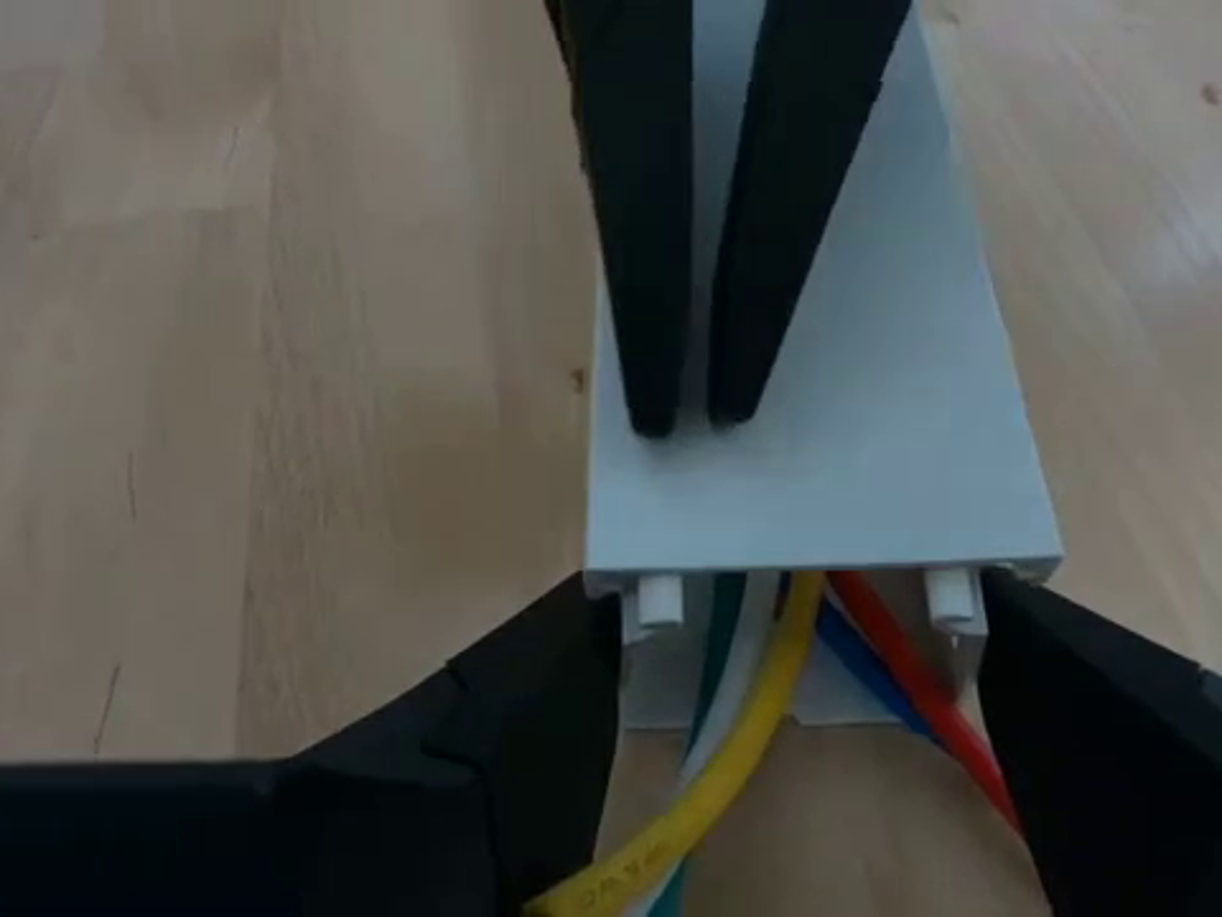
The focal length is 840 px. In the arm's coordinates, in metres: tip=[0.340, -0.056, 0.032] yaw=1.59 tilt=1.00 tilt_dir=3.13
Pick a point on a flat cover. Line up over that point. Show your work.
Flat cover: pixel (859, 383)
Going straight down, the gripper lands at: (794, 605)
Gap right in the picture ≈ 0.006 m
Gap up in the picture ≈ 0.020 m
Picture right, in the arm's axes = (cos(yaw), sin(yaw)) = (cos(1.59), sin(1.59)) = (-0.019, 1.000)
Picture up, in the arm's axes = (-sin(yaw), cos(yaw)) = (-1.000, -0.019)
Move = gap right × picture right + gap up × picture up = 0.006 × (-0.019, 1.000) + 0.020 × (-1.000, -0.019) = (-0.020, 0.006) m
Goal = tip + move = (0.340, -0.056) + (-0.020, 0.006) = (0.320, -0.050) m
Distance to move = √((-0.020)² + 0.006²) = 0.021 m
Lined up before moving (within 0.02 m)? 0.021 ≥ 0.02, so no
